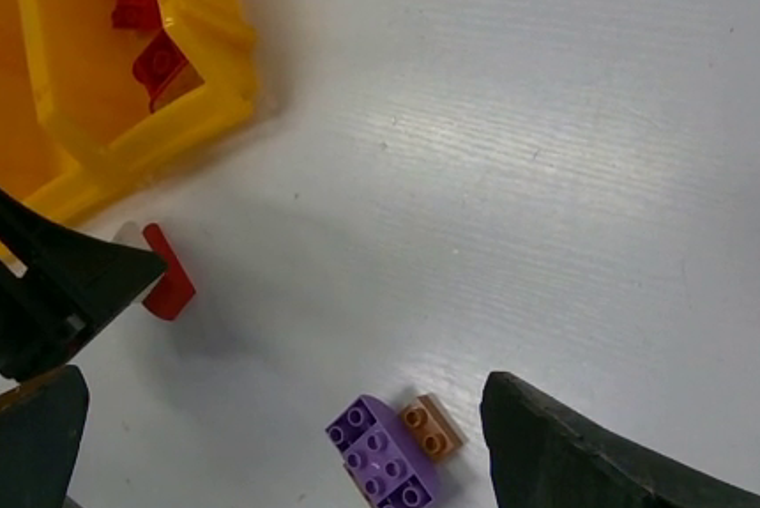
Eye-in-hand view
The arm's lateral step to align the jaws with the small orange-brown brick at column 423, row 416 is 2.6 inches right.
